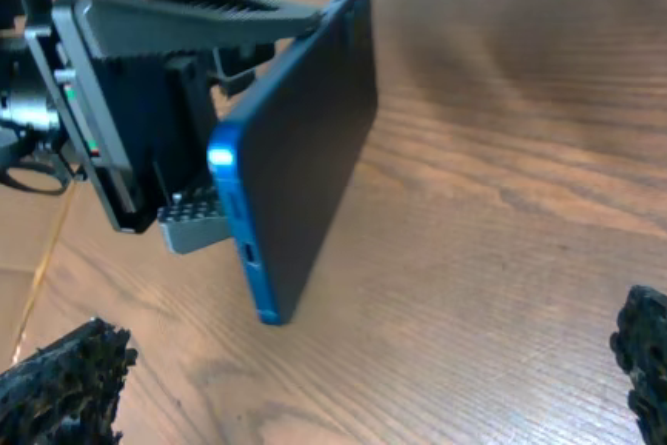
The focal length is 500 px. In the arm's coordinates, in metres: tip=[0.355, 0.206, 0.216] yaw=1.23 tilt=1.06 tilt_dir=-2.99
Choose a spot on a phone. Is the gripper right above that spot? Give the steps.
Phone: pixel (287, 142)
Spot straight below the gripper: (635, 384)
Offset right in the picture ~ -0.036 m
Offset up in the picture ~ 0.063 m
Picture right, in the arm's axes = (cos(yaw), sin(yaw)) = (cos(1.23), sin(1.23)) = (0.334, 0.942)
Picture up, in the arm's axes = (-sin(yaw), cos(yaw)) = (-0.942, 0.334)
Move = offset right * picture right + offset up * picture up = -0.036 * (0.334, 0.942) + 0.063 * (-0.942, 0.334) = (-0.071, -0.013) m
Target = tip + move = (0.355, 0.206) + (-0.071, -0.013) = (0.284, 0.193) m
Distance to move = sqrt((-0.071)**2 + (-0.013)**2) = 0.072 m
Lined up (within 0.02 m)? 0.072 >= 0.02, so no
